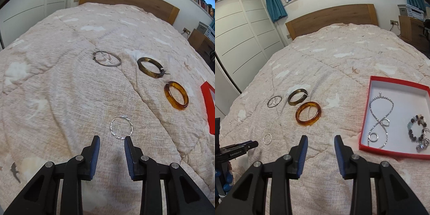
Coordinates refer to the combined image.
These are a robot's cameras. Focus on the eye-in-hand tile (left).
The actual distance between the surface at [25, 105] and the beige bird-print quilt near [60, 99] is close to 74mm.
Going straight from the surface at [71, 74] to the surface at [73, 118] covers 89mm.
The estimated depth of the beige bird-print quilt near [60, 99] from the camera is 158mm.
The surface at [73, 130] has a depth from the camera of 141mm.
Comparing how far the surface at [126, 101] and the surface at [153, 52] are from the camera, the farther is the surface at [153, 52].
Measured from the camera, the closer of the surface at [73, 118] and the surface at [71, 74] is the surface at [73, 118].
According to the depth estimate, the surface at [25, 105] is 141mm from the camera.
